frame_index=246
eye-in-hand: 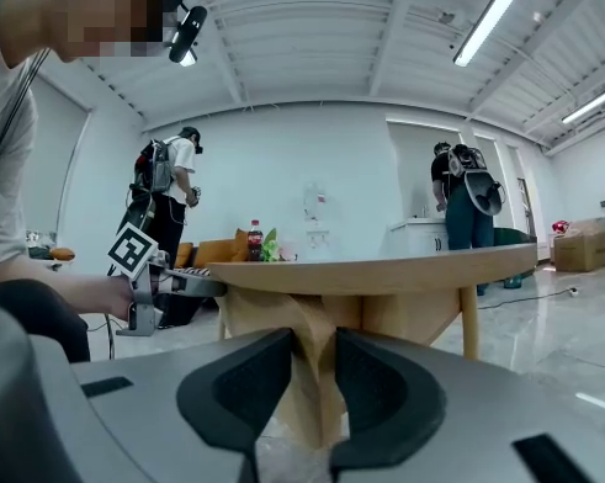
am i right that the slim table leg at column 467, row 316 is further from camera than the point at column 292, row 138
no

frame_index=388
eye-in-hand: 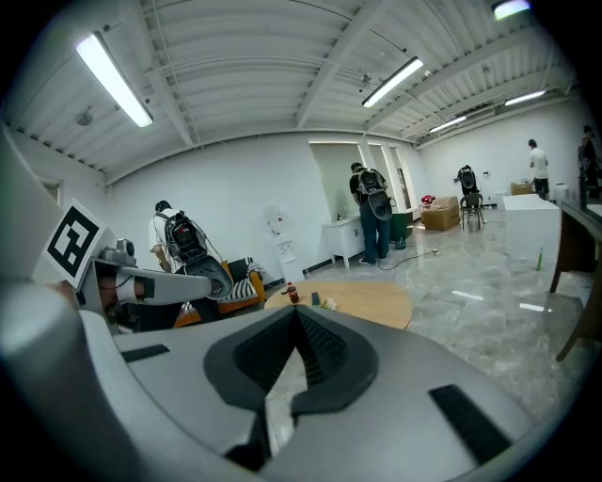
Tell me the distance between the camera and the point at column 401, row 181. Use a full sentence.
The photo places the point at column 401, row 181 at a depth of 3.79 m.

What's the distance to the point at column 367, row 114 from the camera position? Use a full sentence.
The camera sees the point at column 367, row 114 at a depth of 2.39 m.

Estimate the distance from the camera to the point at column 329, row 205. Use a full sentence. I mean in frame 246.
The depth of the point at column 329, row 205 is 2.06 m.

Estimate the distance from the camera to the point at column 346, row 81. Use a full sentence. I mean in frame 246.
Relative to the camera, the point at column 346, row 81 sits at a depth of 2.12 m.

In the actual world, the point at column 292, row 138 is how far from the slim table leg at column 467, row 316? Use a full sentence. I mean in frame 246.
The 3D distance between the point at column 292, row 138 and the slim table leg at column 467, row 316 comes to 2.65 m.

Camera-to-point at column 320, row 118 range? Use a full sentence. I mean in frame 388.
The point at column 320, row 118 has a depth from the camera of 2.36 m.

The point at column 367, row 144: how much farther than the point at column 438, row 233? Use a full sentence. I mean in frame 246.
Seen from the camera, the point at column 367, row 144 lies further off than the point at column 438, row 233 by about 0.65 m.

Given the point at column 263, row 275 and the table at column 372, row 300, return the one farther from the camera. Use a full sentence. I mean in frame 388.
Between the point at column 263, row 275 and the table at column 372, row 300, the one lying at greater depth is the point at column 263, row 275.

